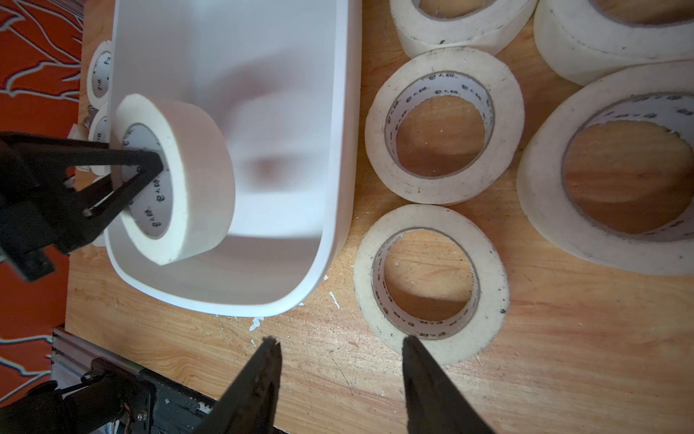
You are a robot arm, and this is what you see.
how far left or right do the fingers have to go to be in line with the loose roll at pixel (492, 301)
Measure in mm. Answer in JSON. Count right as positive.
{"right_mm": 106}
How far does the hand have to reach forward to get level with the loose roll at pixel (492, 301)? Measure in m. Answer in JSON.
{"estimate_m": 0.065}
